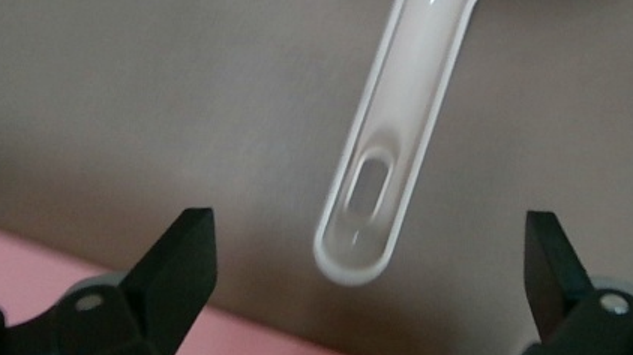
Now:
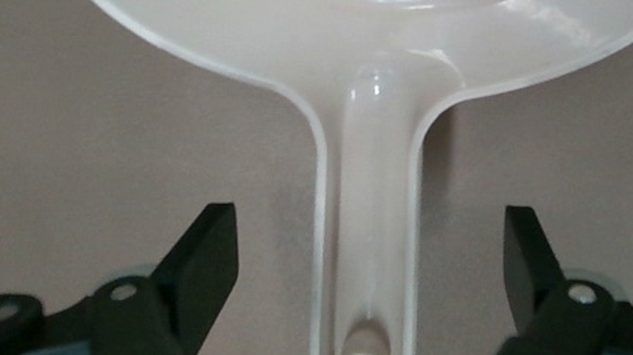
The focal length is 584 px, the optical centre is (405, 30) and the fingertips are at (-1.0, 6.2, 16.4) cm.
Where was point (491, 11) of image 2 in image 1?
out of view
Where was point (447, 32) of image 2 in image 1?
out of view
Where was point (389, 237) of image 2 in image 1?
[424, 73]
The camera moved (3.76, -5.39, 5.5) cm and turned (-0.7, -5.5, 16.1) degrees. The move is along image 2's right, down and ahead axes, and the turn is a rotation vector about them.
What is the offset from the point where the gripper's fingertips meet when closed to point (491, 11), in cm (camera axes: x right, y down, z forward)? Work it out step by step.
In image 1: out of view, so can't triangulate
Estimated depth ≈ 20.2 cm
Right of the camera = (x − centre x) × depth ÷ focal length = (491 − 405) × 20.2 ÷ 584 = 3.0 cm
Down from the camera = (y − centre y) × depth ÷ focal length = (11 − 30) × 20.2 ÷ 584 = -0.7 cm
From the fingertips = (right, down, depth) − fingertips = (3.0, -0.7, 20.2) − (-1.0, 6.2, 16.4) = (4.0, -6.9, 3.8) cm
If I closed now, would that point be between the fingertips? no
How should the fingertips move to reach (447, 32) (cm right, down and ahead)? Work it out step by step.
In image 1: out of view, so can't triangulate
Estimated depth ≈ 19.6 cm
Right of the camera = (x − centre x) × depth ÷ focal length = (447 − 405) × 19.6 ÷ 584 = 1.4 cm
Down from the camera = (y − centre y) × depth ÷ focal length = (32 − 30) × 19.6 ÷ 584 = 0.1 cm
From the fingertips = (right, down, depth) − fingertips = (1.4, 0.1, 19.6) − (-1.0, 6.2, 16.4) = (2.4, -6.1, 3.2) cm
If I closed now, would that point be between the fingertips? no
